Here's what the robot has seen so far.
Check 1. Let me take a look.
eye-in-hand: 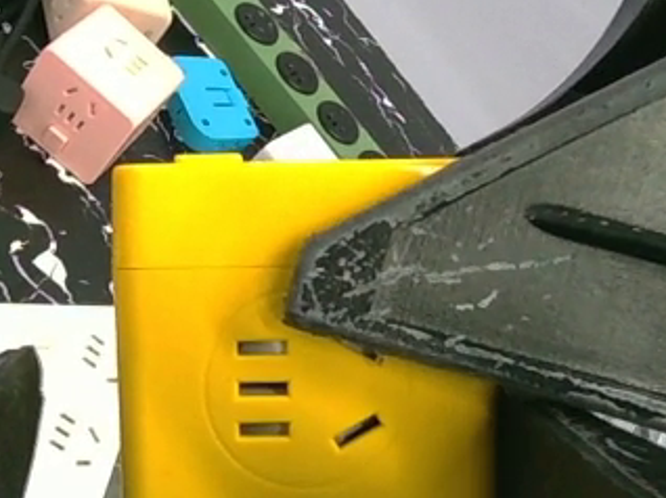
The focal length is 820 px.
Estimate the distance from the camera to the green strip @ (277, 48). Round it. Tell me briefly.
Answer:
I'd say 23 inches.
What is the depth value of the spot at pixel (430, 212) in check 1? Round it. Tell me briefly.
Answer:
I'd say 4 inches.
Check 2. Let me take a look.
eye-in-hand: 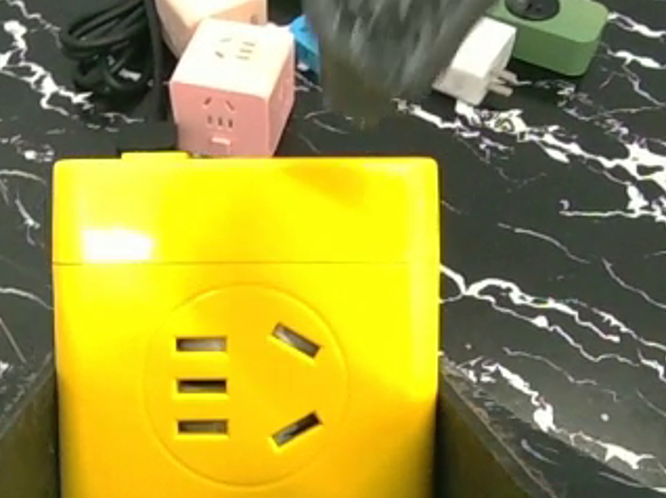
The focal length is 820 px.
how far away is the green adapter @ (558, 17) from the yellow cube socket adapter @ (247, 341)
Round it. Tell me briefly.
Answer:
Straight line: 19 inches.
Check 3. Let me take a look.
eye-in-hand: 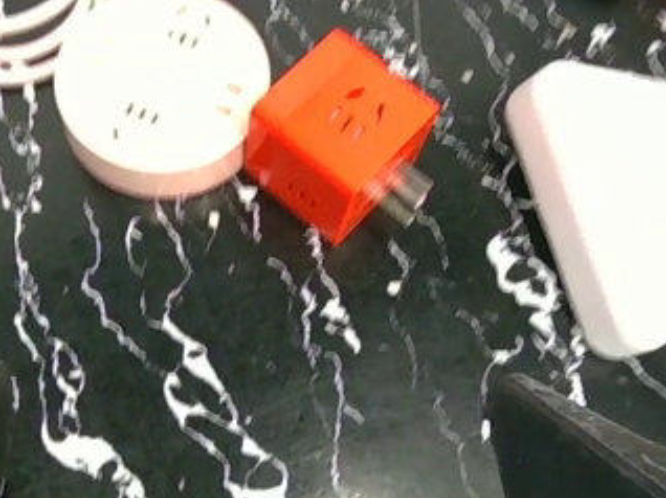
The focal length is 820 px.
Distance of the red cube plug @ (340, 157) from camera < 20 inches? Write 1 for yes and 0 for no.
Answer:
1
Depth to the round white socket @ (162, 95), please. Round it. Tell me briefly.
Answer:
I'd say 15 inches.
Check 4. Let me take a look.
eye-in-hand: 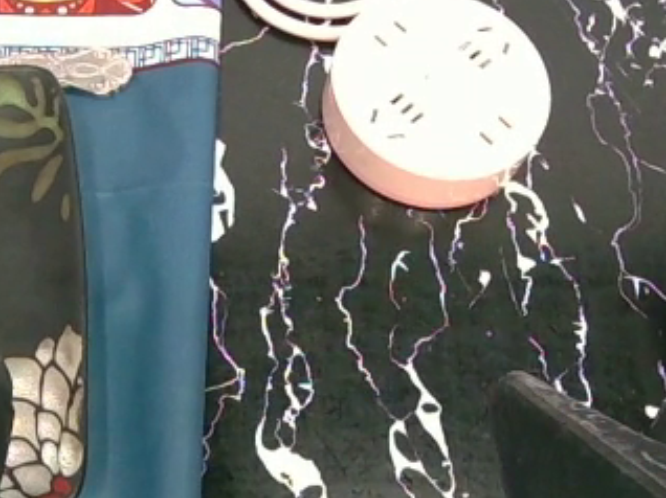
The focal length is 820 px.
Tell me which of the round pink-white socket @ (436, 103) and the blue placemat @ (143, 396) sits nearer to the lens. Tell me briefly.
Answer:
The blue placemat, I think.
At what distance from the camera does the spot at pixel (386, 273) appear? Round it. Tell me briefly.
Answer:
It's 14 inches away.
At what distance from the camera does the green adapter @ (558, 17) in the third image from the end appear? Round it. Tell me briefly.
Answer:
Looks like 22 inches.
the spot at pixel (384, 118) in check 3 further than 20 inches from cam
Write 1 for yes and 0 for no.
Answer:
0
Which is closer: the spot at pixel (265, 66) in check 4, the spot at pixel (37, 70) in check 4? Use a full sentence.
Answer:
The spot at pixel (37, 70) in check 4 is nearer the lens.
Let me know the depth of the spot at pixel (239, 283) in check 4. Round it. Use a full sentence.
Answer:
The spot at pixel (239, 283) in check 4 sits about 14 inches away.
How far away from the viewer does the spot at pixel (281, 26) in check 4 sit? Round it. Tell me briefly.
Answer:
Close to 16 inches.
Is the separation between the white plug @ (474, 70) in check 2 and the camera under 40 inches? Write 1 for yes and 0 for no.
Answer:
1
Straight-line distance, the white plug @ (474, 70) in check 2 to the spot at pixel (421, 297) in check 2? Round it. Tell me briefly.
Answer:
About 17 inches apart.
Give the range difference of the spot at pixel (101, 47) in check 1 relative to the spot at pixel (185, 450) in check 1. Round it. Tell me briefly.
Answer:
My estimate is 12 inches.
